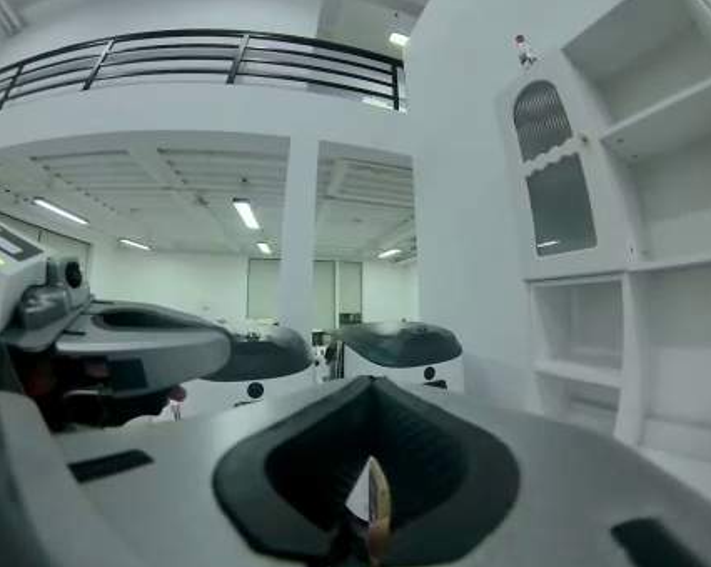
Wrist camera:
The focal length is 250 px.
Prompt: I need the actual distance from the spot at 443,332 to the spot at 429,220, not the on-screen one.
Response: Estimated: 92 centimetres.

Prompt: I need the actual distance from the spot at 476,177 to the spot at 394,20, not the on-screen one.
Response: Estimated: 401 centimetres.

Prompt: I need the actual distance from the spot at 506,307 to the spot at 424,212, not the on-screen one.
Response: Estimated: 99 centimetres.

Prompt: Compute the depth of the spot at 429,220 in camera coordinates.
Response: It's 171 centimetres away.

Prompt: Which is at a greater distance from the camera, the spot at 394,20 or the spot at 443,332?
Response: The spot at 394,20, by depth.

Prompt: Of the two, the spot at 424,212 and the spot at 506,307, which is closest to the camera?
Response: It looks like the spot at 506,307 is nearer.

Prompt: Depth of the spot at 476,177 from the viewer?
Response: Around 120 centimetres.

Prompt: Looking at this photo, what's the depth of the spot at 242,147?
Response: I'd say 177 centimetres.

